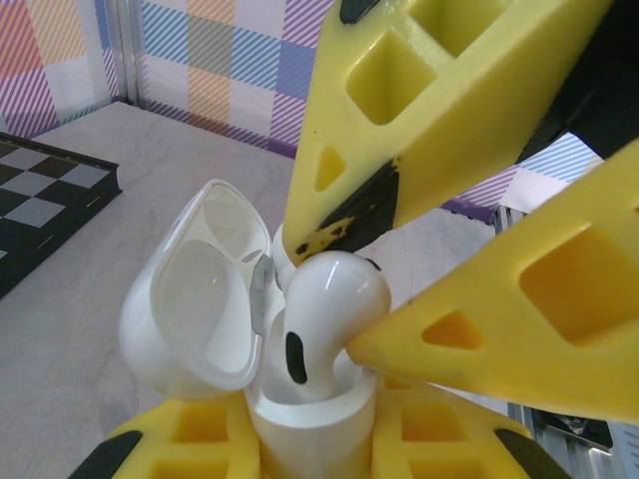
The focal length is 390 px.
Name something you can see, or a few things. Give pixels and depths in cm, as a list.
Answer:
- white charging case [305, 414]: 5.3 cm
- white earbud [324, 299]: 5.2 cm

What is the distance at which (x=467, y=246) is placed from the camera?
57.7cm

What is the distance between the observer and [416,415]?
2.63 inches

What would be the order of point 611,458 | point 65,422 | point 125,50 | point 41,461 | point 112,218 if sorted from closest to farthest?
point 41,461 < point 65,422 < point 611,458 < point 112,218 < point 125,50

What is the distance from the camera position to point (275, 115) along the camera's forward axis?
0.729 metres

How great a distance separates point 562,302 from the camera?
0.142 feet

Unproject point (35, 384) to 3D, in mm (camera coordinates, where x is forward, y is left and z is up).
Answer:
(316, 227, -117)

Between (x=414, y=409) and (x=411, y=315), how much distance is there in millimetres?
28

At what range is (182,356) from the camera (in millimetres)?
49

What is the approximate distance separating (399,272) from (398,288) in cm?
2.9

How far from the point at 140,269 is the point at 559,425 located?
17.74 inches

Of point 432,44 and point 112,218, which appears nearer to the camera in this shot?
point 432,44

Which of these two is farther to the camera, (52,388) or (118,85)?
(118,85)

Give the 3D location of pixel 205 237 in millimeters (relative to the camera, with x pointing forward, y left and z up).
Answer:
(72, 20, 1)

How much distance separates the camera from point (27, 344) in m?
0.340

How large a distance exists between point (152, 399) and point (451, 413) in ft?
1.053

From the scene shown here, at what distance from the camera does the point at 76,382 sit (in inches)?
12.74

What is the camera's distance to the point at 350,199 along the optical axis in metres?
0.053
